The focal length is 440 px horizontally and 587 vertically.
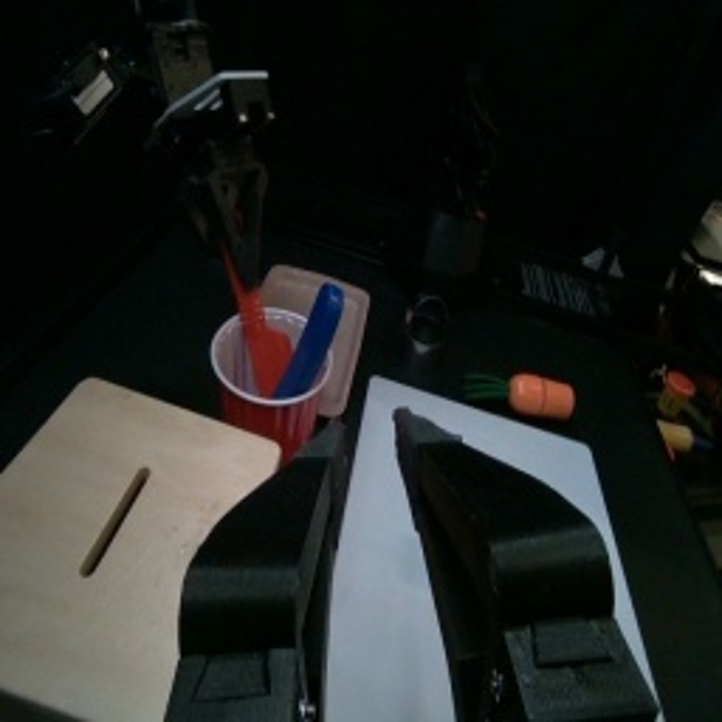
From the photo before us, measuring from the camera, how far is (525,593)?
0.071 metres

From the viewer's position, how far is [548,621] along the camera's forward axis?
0.071 m

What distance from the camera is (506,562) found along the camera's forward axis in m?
0.072

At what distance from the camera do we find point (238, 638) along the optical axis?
0.069 meters

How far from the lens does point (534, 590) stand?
0.071 m

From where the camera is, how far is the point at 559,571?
71mm

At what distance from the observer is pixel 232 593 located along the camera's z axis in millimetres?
70

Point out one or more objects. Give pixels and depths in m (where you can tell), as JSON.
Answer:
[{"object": "knife", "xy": [269, 359]}, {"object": "cup", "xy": [266, 421]}, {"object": "orange carrot", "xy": [537, 396], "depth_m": 0.517}]
